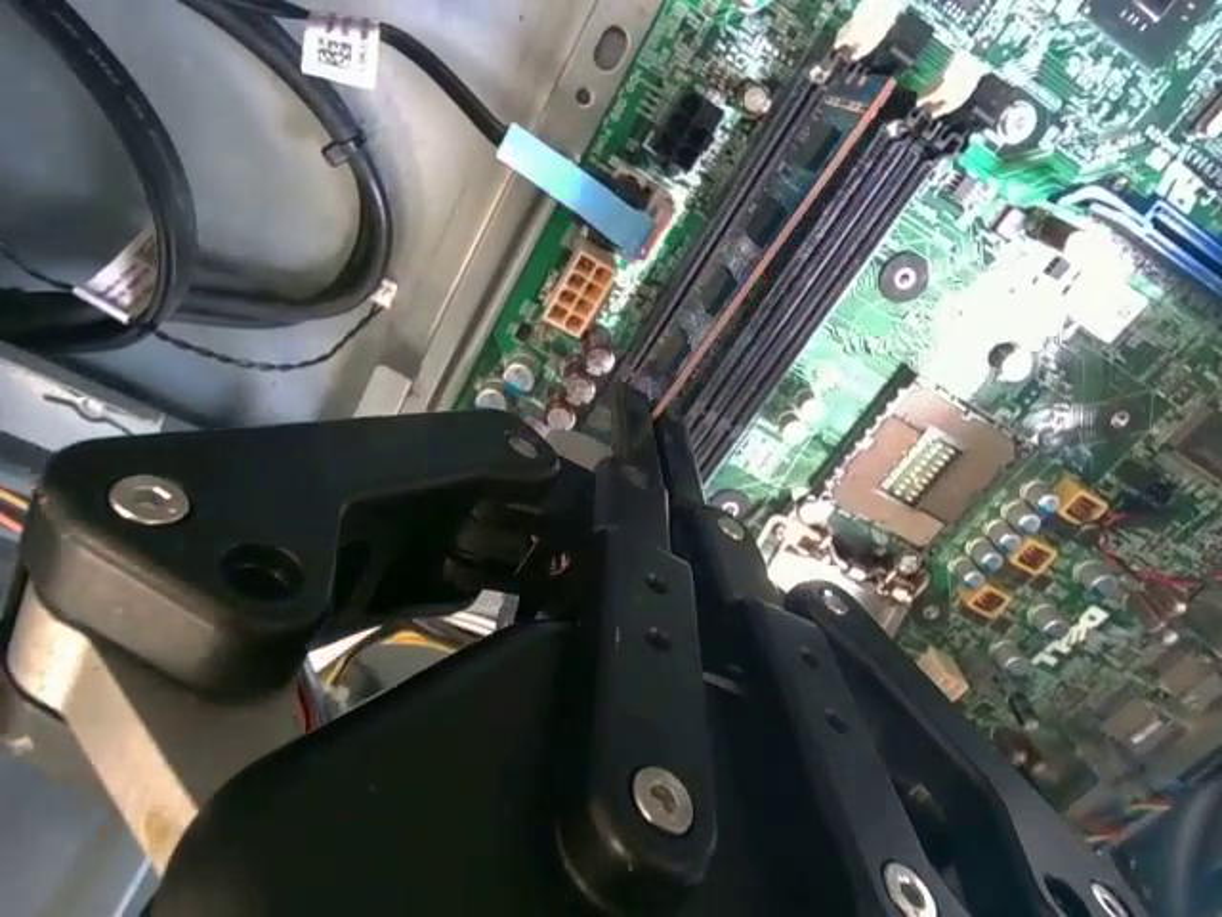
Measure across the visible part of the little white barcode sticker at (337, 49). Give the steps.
Physical span ≈ 1.4 cm
Edge pixels: (302, 44), (379, 56)
Apparent span = √((379 − 302)² + (56 − 44)²) = 78 px
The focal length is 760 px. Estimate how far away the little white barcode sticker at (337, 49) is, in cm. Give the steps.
Distance = focal length × physical span / apparent span = 760 × 1.4 / 78 = 13.6 cm
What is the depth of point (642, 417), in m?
0.149
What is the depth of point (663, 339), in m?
0.182
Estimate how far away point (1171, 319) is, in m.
0.188
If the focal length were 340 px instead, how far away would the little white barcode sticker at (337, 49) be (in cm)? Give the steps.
Distance = focal length × physical span / apparent span = 340 × 1.4 / 78 = 6.1 cm
